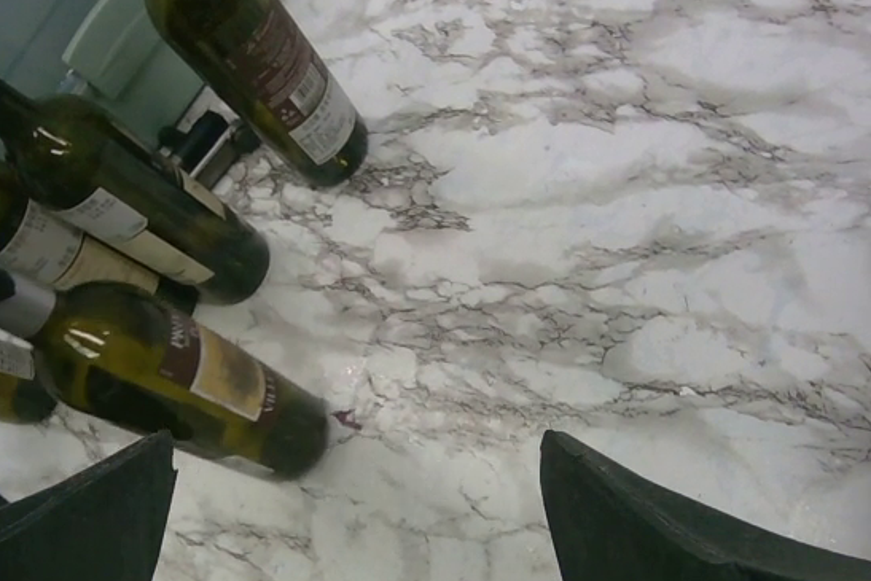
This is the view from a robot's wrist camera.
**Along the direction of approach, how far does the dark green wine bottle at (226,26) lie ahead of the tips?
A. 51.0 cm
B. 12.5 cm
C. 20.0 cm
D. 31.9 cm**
D

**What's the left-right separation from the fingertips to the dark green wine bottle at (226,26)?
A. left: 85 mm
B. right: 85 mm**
A

